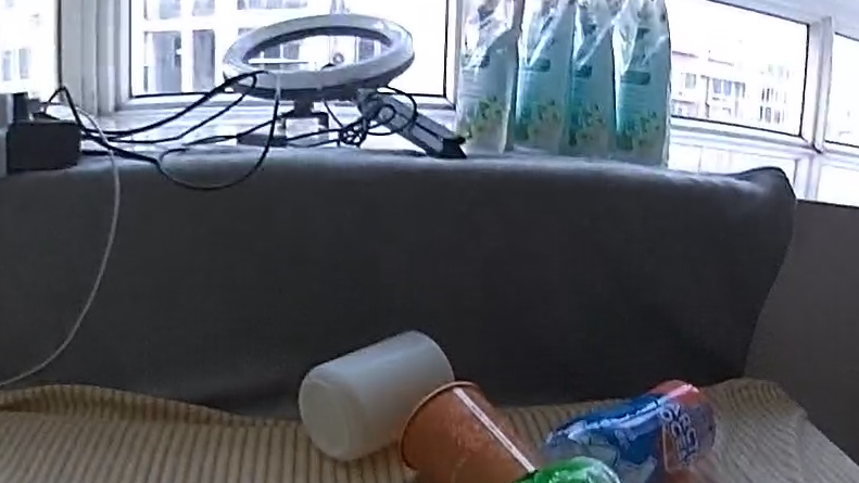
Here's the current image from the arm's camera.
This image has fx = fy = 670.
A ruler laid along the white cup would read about 0.114 meters.
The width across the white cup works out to 0.068 meters.
